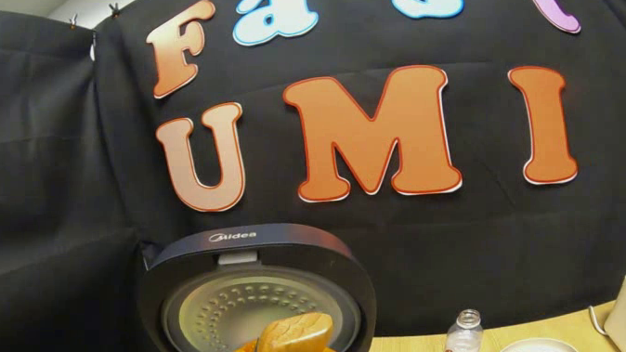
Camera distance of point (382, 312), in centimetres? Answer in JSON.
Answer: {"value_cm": 66.4}
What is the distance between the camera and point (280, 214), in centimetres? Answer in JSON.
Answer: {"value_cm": 72.7}
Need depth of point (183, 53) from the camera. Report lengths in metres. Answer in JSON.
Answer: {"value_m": 0.775}
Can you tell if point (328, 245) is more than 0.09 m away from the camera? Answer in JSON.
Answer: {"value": true}
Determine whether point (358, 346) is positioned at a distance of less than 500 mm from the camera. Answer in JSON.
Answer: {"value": true}
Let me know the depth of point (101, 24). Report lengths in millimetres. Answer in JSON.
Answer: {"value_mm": 874}
